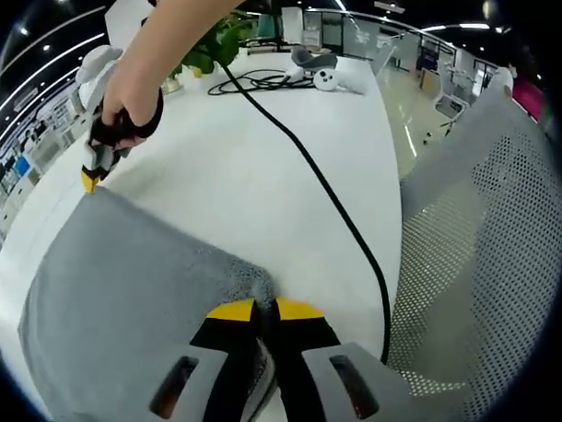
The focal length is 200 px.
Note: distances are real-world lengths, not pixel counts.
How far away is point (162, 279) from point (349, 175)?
0.688ft

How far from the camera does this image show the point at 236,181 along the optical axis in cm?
20.6

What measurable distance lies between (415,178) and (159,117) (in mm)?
297

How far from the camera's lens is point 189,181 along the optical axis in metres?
0.210

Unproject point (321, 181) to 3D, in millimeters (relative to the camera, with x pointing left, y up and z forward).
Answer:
(-42, 31, 202)

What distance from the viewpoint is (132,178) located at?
22.5 cm

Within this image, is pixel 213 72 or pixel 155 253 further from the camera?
pixel 213 72

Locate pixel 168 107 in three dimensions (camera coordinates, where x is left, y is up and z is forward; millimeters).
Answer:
(314, 292, 425)

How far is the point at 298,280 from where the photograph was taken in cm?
13.7

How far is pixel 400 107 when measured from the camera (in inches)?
97.19

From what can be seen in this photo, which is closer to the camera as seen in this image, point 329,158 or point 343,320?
point 343,320

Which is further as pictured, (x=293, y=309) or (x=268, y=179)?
(x=268, y=179)

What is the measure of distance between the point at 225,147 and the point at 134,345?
0.828 feet

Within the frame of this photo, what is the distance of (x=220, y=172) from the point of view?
21.7 cm

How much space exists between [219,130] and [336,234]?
0.245m

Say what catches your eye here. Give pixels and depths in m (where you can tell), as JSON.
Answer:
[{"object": "plant", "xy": [214, 42]}, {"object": "grey towel", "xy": [122, 289], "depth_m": 0.117}, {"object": "white table", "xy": [262, 162], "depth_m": 0.225}, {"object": "black cable", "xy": [325, 184]}, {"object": "grey mesh chair", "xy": [483, 236]}]

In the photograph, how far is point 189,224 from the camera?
171mm

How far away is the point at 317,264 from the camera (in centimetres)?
14.4
